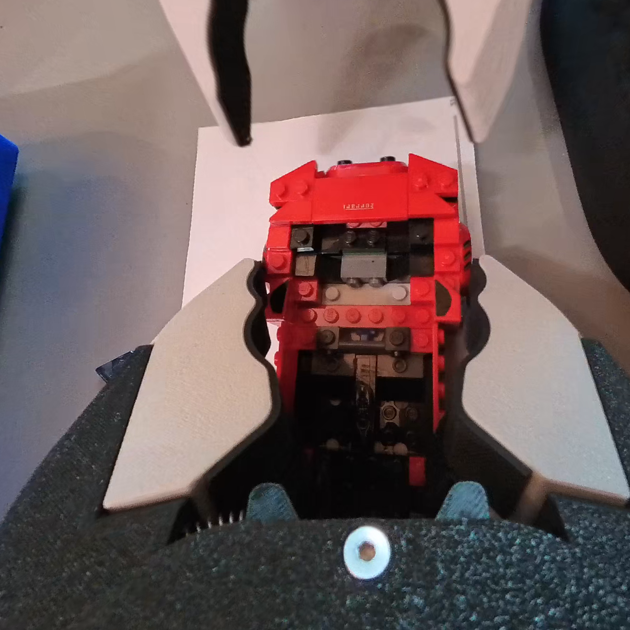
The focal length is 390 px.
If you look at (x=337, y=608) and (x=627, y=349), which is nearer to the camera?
(x=337, y=608)

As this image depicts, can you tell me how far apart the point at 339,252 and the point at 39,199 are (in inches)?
6.93

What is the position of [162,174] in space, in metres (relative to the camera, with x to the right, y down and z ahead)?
(-0.072, -0.071, 0.198)

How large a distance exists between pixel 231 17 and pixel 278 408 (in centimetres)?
11.3

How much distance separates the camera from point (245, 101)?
0.425 feet

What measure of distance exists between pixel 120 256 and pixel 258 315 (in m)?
0.122

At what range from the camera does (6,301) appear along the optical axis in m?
0.208

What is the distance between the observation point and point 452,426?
7.5cm

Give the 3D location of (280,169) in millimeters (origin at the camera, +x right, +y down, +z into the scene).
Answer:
(-14, -68, 178)

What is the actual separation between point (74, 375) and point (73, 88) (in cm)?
16.3

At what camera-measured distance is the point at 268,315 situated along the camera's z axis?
13.4cm

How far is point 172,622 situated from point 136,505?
0.068ft

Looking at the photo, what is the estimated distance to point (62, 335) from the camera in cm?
19.4

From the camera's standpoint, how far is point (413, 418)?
0.129 meters

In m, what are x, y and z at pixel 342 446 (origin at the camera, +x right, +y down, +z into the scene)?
(0.011, 0.044, 0.135)

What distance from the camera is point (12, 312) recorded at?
0.205 metres

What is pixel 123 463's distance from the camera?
0.072m

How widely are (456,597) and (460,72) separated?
104 mm

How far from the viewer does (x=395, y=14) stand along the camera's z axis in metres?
0.177
